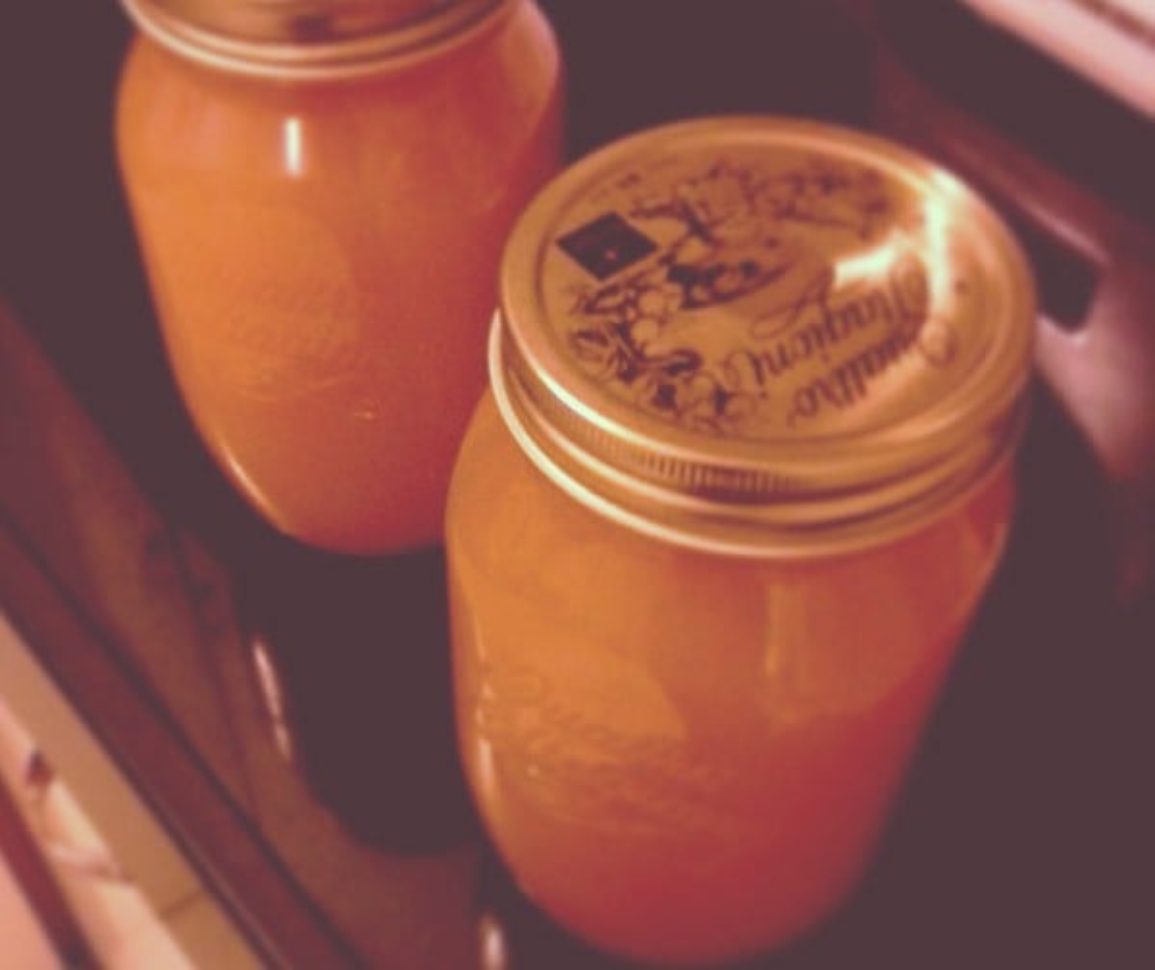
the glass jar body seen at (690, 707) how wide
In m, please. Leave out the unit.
0.079
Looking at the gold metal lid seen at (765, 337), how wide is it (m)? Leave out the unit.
0.087
